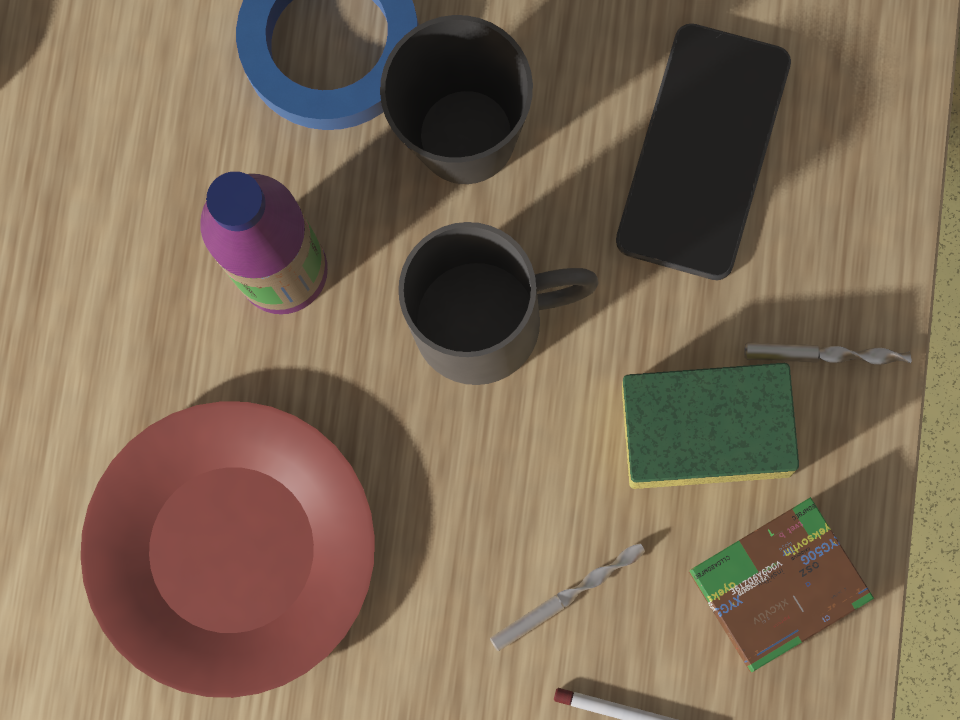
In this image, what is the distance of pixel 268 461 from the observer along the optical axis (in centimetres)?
126.2

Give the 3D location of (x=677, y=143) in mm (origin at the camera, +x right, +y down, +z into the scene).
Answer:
(122, -133, 1282)

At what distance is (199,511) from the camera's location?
4.141ft

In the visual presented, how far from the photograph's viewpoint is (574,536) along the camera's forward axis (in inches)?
49.30

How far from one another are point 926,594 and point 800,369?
63.9 centimetres

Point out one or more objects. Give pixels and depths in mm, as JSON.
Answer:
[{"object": "phone", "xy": [703, 151], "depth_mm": 1280}]

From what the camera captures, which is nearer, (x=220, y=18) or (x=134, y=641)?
(x=134, y=641)

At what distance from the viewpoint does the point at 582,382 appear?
1.27 meters

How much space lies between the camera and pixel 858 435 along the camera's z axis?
4.114ft

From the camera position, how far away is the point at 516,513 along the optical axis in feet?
4.12

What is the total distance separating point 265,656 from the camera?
123.8 cm

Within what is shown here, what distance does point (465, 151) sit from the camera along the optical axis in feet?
4.24

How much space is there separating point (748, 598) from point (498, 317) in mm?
228

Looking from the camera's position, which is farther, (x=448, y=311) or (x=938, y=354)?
(x=938, y=354)

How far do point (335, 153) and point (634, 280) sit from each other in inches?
7.99

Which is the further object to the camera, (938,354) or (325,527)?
(938,354)

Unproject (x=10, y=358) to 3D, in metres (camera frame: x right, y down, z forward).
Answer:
(-0.290, -0.001, 1.288)

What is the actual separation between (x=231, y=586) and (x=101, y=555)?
0.262 feet
